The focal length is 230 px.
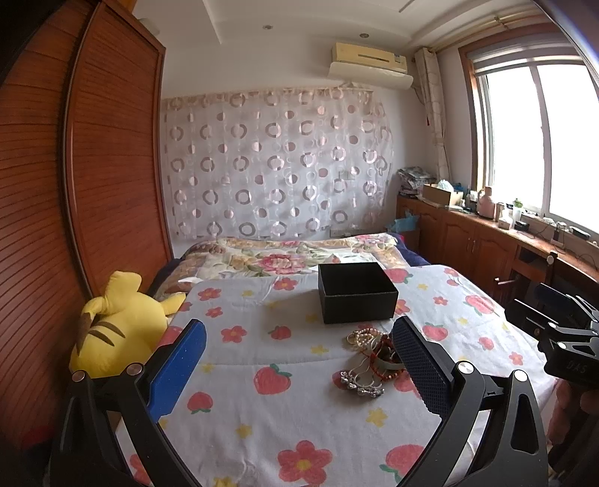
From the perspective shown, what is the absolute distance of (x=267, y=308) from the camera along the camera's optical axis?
427mm

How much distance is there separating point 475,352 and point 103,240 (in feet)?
3.70

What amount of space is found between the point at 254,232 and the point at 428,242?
166.5 centimetres

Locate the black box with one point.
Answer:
[356, 292]

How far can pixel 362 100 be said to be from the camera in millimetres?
1887

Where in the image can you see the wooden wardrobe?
(75, 187)

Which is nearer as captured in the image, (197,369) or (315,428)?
(315,428)

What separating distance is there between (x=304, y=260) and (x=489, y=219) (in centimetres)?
146.4

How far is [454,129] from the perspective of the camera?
64.32 inches

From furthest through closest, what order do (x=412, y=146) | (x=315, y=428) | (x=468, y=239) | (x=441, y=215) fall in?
(x=412, y=146), (x=441, y=215), (x=468, y=239), (x=315, y=428)

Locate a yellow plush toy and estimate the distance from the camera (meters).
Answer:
[116,326], 0.466 meters

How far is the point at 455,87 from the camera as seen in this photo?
4.571 ft

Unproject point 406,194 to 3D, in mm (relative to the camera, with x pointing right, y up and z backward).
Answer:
(1130, 630, -2187)

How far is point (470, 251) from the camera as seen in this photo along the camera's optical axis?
1.32 meters

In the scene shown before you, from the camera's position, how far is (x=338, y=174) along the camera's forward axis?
215.0 cm

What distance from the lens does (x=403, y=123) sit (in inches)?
79.30

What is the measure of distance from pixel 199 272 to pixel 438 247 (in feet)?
5.89

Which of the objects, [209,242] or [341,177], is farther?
[341,177]

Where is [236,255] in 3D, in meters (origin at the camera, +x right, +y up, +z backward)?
(-0.370, -0.003, -1.325)

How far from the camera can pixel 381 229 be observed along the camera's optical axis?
2.35 meters
